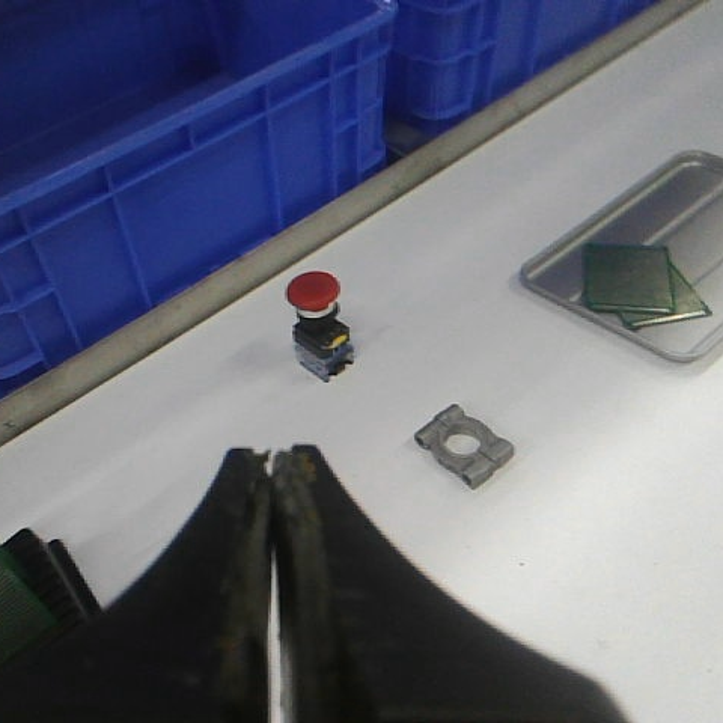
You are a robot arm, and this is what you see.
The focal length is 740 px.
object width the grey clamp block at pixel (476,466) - 0.053 m
